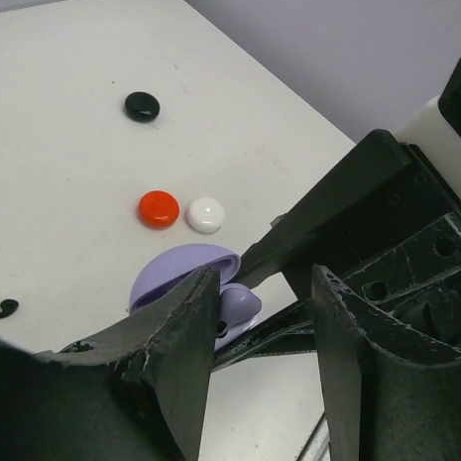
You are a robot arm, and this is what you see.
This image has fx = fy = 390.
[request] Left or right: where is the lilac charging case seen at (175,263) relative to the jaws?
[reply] left
